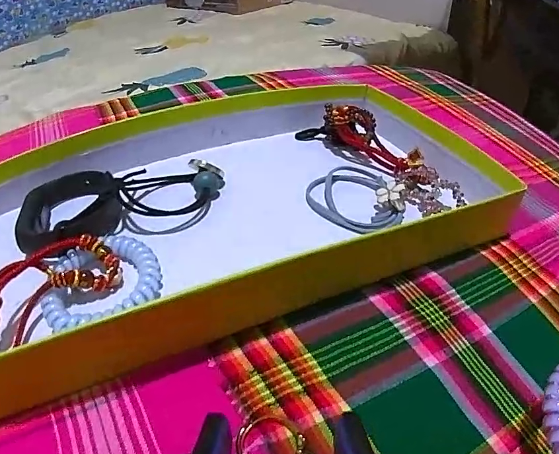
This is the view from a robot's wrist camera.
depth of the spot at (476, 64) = 34.9 inches.
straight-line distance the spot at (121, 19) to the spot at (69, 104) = 33.6 inches.
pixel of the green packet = Not in this picture.
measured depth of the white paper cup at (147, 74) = Not in frame.
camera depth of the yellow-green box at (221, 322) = 5.3 inches.
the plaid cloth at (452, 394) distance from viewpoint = 5.1 inches.
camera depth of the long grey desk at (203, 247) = Not visible.
